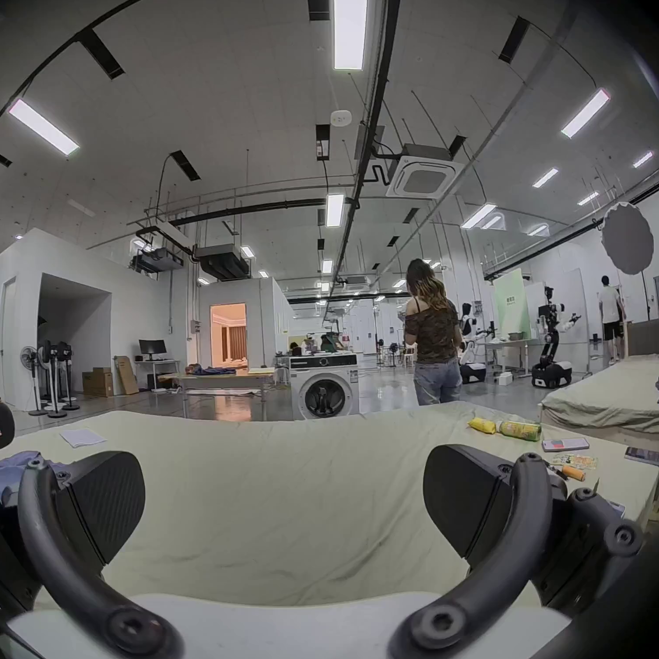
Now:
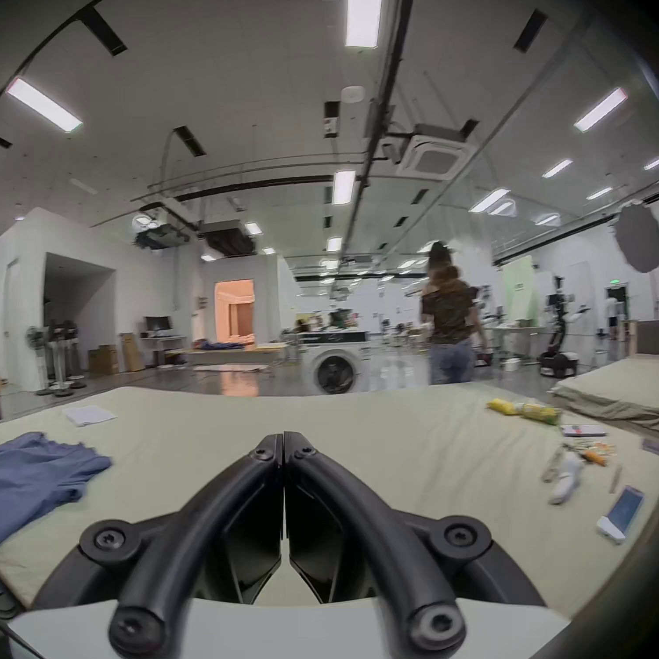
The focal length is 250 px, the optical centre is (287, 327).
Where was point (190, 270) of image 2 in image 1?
[185, 294]
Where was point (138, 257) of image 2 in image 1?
[133, 280]
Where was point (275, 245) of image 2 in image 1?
[268, 268]
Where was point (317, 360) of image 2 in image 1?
[307, 383]
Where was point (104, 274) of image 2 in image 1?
[100, 297]
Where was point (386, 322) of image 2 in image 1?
[380, 342]
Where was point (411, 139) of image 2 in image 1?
[399, 159]
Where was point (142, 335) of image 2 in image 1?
[137, 359]
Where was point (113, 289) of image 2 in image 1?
[108, 312]
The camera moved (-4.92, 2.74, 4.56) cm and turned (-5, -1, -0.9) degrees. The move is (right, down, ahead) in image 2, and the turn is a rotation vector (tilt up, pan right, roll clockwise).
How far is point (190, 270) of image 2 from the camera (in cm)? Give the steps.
In image 1: (185, 294)
Lens distortion: small
Corrected for the turn = (185, 294) rotated by (5, 1, 0.9) degrees = (189, 270)
Parallax in x = 189 - 190 = -1 px, too small to triangulate
Estimated depth ~ 652.1 cm
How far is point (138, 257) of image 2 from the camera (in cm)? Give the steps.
In image 1: (133, 280)
Lens distortion: too large to triangulate
Estimated depth ~ 537.4 cm
